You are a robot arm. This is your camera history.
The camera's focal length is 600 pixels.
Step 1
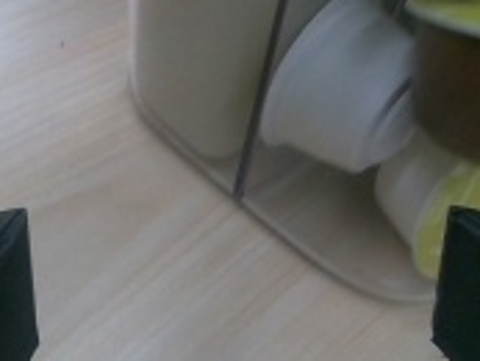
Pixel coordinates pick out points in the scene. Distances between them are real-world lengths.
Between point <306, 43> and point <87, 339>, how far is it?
10.4 cm

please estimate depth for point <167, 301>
18.4 cm

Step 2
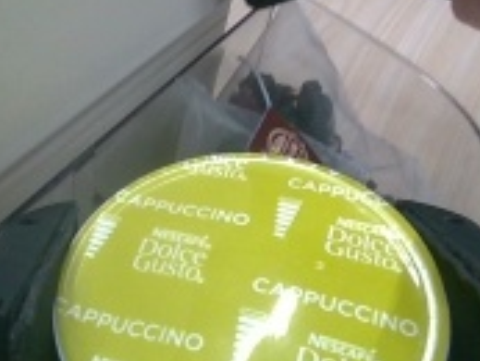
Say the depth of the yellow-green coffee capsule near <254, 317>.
8.0 cm

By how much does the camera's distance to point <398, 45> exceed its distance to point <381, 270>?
34.0 cm

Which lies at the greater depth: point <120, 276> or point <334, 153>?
Point <334, 153>

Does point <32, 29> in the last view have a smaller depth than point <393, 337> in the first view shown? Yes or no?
Yes

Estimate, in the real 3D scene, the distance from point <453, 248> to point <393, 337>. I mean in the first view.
10.2 cm

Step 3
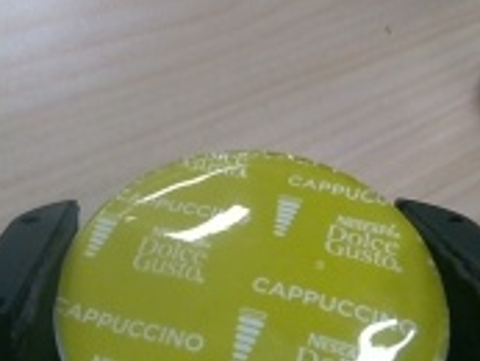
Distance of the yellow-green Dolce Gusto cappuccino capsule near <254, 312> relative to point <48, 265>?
2.8 cm

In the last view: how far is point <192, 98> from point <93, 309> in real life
11.2 cm

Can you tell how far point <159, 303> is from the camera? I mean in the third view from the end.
18.3 cm

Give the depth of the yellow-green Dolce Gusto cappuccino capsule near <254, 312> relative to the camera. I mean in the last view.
7.9 cm

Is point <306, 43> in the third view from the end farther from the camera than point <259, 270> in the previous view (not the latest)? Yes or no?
Yes

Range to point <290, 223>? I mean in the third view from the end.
21.0 cm

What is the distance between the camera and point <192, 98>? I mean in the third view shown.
18.3 cm

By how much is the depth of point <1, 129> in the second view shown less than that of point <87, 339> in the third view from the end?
7.2 cm

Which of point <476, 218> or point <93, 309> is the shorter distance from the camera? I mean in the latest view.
Point <93, 309>

